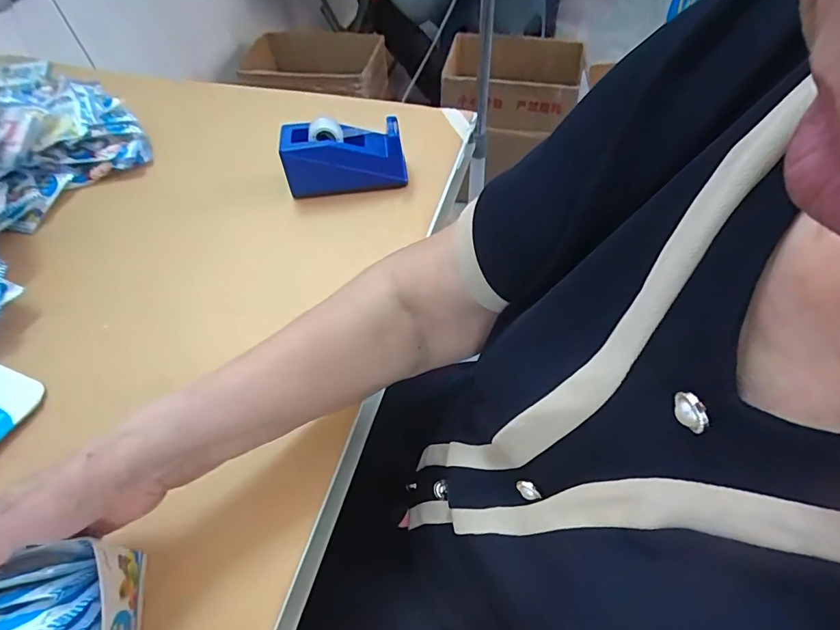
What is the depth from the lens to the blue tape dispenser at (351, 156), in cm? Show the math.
Opposite edges: (281, 162), (403, 148)
Real size across the view ≈ 15.5 cm
Apparent size = √((403 - 281)² + (162 - 148)²) = 123 px
Focal length ≈ 460 px
Depth = focal length · real size / apparent size = 460 · 15.5 / 123 = 58.0 cm
